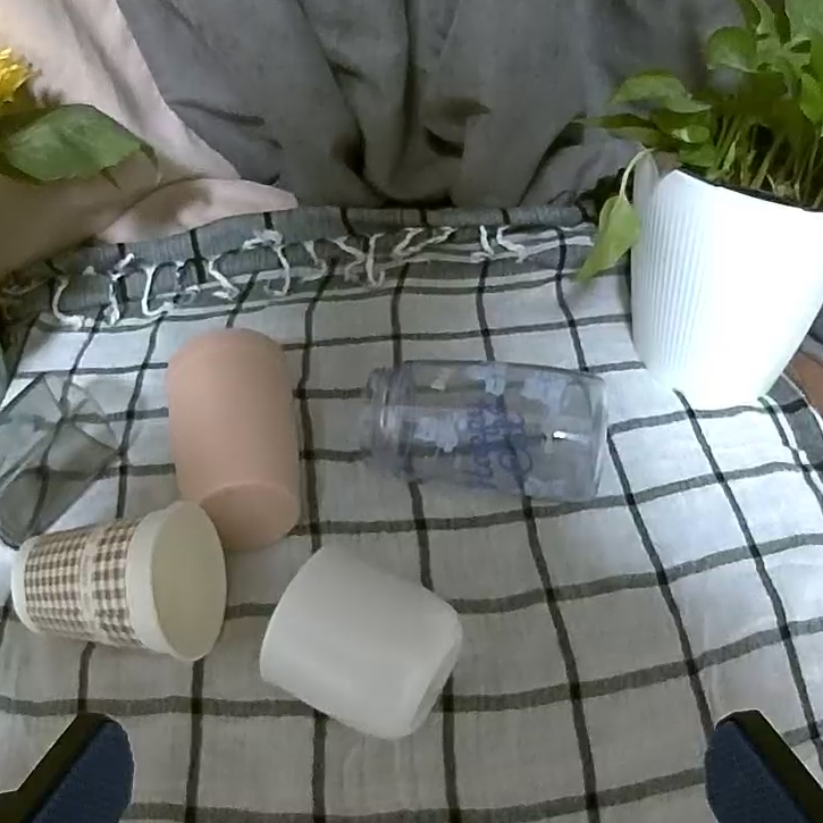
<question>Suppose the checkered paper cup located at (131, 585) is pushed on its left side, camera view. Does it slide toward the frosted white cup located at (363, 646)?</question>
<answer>Yes.</answer>
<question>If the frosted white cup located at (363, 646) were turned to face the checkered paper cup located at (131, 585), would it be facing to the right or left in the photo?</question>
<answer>Left.</answer>
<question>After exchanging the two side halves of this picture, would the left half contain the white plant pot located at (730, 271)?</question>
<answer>Yes.</answer>
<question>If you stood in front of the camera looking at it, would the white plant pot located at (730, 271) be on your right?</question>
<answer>No.</answer>
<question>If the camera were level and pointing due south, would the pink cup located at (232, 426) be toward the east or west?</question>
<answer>East.</answer>
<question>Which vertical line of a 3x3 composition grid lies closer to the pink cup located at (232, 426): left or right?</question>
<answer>Left.</answer>
